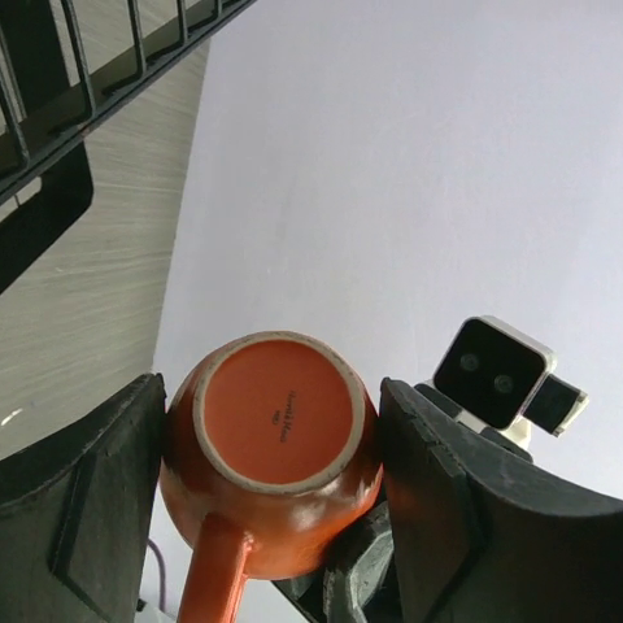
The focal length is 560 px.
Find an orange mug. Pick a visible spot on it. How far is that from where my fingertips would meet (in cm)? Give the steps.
Where the fingertips would meet: pixel (268, 382), depth: about 14.9 cm
Orange mug: pixel (271, 464), depth: about 11.5 cm
Forward = object depth - fingertip depth = 11.5 - 14.9 = -3.4 cm
Right of the fingertips: about 0.1 cm
Down from the fingertips: about 1.3 cm
Distance = sqrt(forward^2 + right^2 + down^2) = sqrt((-3.4)^2 + 0.1^2 + 1.3^2) = 3.6 cm
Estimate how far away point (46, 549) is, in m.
0.07
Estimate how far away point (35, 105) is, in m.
0.40
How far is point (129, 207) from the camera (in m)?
0.63
